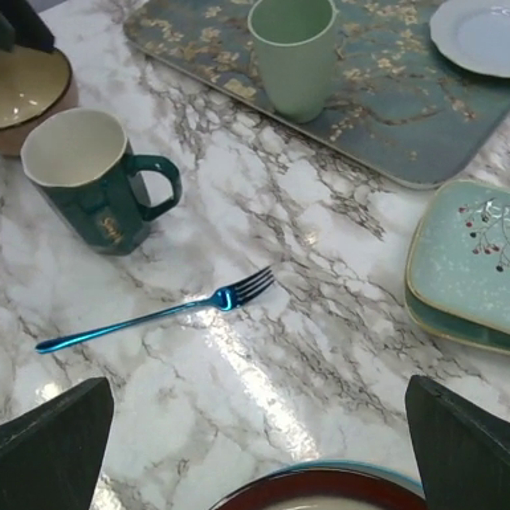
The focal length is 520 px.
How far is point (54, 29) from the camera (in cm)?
65.7
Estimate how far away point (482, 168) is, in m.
0.51
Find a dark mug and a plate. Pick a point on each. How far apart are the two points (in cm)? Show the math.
Dark mug: pixel (78, 158), depth ≈ 41.9 cm
Plate: pixel (502, 39), depth ≈ 57.0 cm
Difference across the image ≈ 44.8 cm
Depth difference = 57.0 − 41.9 = 15.1 cm
Straight-line distance = √(difference across the image² + depth difference²) = √(44.8² + 15.1²) = 47.3 cm
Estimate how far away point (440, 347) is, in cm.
42.6
